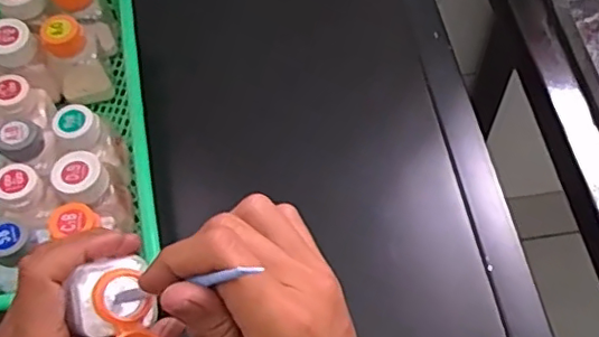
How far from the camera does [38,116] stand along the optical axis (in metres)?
0.502

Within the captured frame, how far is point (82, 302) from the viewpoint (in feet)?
1.108

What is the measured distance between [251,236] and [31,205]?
0.743 ft

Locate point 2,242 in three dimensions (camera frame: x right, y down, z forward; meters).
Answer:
(-0.190, 0.048, 0.416)

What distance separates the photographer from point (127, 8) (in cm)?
56.6

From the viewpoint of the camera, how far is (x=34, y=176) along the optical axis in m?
0.451

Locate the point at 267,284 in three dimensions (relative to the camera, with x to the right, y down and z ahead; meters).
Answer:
(-0.014, 0.051, 0.276)

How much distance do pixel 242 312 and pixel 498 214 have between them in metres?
0.279

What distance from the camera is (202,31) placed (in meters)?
0.610

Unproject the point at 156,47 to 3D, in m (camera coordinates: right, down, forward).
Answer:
(-0.124, -0.104, 0.578)

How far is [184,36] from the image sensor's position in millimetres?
596

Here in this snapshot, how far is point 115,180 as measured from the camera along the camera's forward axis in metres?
0.488

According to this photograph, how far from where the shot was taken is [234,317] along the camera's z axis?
28.0 centimetres

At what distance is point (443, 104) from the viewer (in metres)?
0.552

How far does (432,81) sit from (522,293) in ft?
0.683
